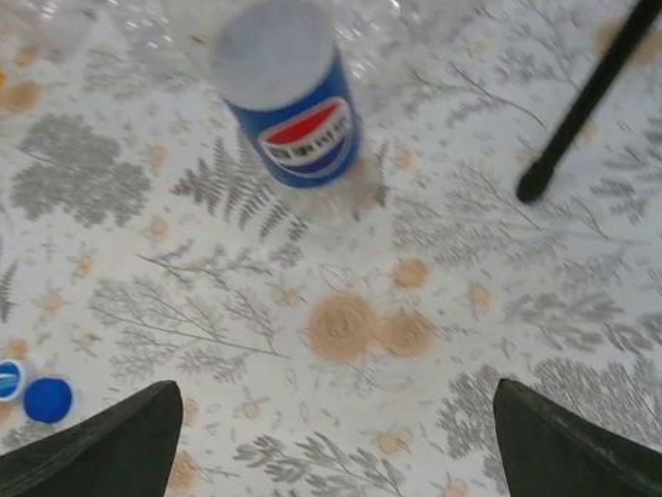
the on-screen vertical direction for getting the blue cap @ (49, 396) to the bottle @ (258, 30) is up
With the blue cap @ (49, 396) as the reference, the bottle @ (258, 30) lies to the right in the picture.
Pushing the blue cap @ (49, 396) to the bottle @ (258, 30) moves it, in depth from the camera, closer
